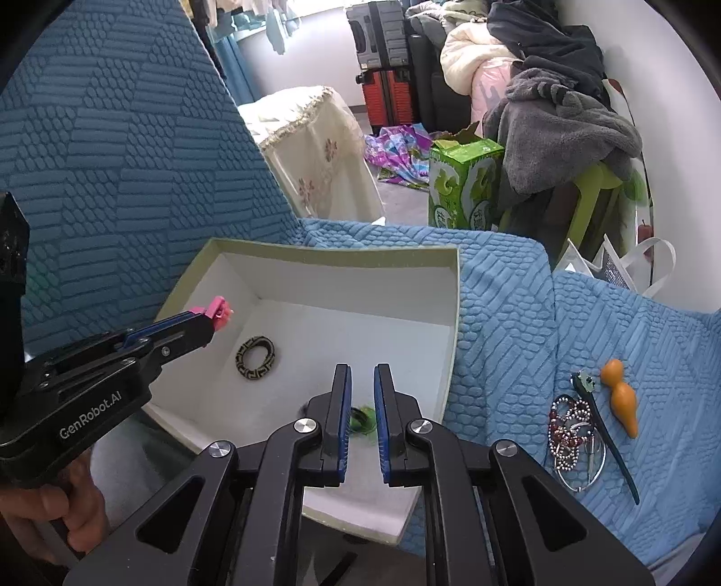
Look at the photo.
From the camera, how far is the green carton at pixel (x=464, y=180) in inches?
Approximately 22.7 inches.
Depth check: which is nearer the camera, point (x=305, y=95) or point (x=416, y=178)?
Point (x=305, y=95).
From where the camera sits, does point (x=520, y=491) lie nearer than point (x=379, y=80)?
Yes.
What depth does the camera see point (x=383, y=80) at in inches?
Approximately 40.9 inches.
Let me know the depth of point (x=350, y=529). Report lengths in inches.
Approximately 3.8 inches.
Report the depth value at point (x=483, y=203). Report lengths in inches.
Approximately 26.9 inches.
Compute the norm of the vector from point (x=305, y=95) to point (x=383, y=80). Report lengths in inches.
Approximately 35.0 inches.
